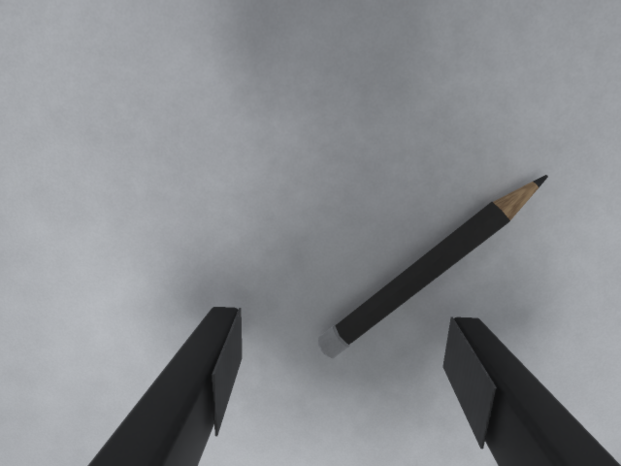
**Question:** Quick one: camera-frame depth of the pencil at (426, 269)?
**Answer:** 12.2 centimeters

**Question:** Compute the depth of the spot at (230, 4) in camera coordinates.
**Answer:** 10.9 centimeters

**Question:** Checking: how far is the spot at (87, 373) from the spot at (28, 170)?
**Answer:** 7.8 centimeters

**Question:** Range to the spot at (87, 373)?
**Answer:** 15.1 centimeters

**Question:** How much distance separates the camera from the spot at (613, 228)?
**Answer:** 12.3 centimeters

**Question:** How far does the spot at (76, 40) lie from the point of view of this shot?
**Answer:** 11.4 centimeters

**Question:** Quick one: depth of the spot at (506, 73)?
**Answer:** 11.1 centimeters

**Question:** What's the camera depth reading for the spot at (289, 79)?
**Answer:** 11.5 centimeters

